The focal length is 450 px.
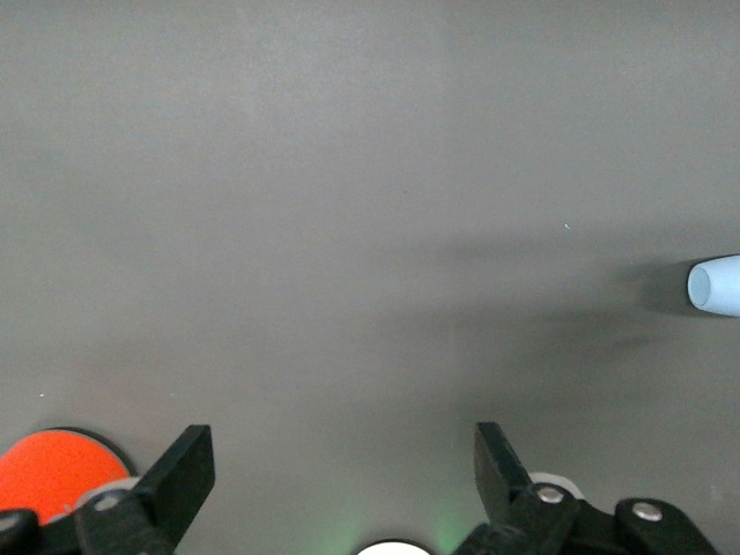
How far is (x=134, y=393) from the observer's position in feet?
1.991

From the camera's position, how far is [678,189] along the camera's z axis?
19.64 inches

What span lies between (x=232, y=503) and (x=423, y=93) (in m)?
0.616

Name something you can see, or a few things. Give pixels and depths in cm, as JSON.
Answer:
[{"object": "cup", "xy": [717, 286], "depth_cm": 48.8}]

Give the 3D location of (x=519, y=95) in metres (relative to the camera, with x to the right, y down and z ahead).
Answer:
(0.156, -0.200, 0.476)

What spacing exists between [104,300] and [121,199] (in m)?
0.135

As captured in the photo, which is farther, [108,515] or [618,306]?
[618,306]

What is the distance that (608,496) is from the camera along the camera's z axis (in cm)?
62.3

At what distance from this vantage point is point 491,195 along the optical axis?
0.509 m

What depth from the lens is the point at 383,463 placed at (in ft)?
2.045

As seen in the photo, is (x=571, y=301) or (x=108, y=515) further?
(x=571, y=301)

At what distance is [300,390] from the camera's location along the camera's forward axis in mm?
595

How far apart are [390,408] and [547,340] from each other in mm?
221

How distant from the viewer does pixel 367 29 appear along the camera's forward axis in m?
0.462

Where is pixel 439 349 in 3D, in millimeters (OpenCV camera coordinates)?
(84, 85, 569)

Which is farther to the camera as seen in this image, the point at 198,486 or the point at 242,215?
the point at 242,215

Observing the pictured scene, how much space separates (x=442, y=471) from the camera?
0.623 meters

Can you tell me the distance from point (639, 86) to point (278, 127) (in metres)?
0.390
